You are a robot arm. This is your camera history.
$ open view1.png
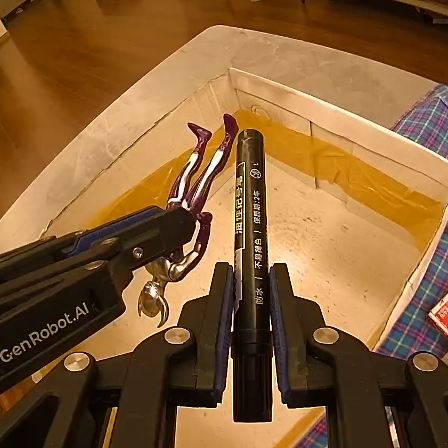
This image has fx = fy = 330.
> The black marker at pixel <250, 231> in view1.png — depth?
It's about 12.7 centimeters away.
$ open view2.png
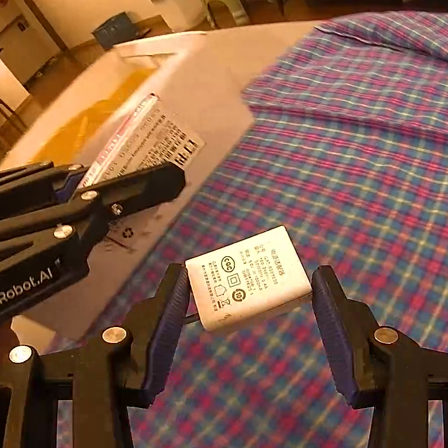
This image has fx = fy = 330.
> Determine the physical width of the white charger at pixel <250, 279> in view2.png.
Best guess: 4.1 centimeters.
